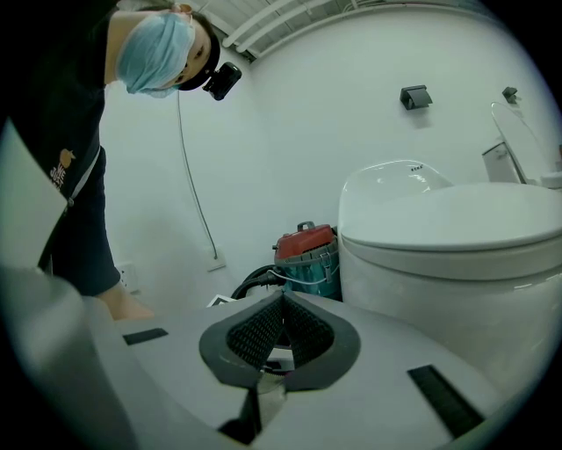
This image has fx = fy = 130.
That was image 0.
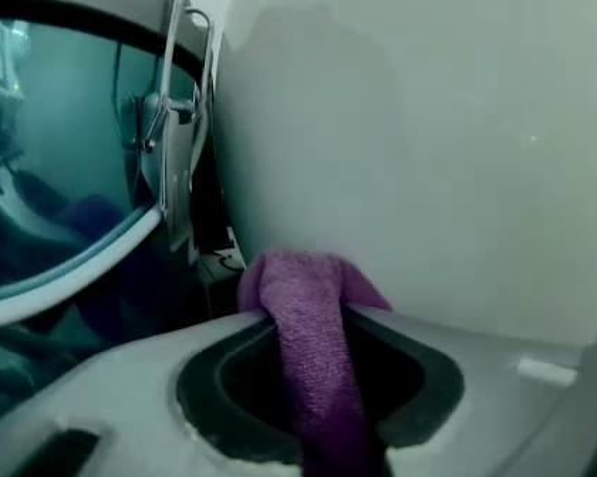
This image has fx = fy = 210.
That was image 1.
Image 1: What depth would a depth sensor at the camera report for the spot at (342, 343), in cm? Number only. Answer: 9.0
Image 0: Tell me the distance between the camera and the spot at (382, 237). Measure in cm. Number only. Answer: 9.2
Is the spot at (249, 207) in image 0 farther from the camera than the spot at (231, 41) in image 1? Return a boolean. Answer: true
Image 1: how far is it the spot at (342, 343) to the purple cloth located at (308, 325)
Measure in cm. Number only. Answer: 1.6
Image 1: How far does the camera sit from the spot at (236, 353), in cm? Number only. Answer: 7.4
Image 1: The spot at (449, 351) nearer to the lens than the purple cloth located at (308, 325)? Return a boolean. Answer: true
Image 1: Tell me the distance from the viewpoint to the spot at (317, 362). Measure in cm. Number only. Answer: 8.7
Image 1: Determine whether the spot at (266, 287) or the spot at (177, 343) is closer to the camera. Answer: spot at (177, 343)
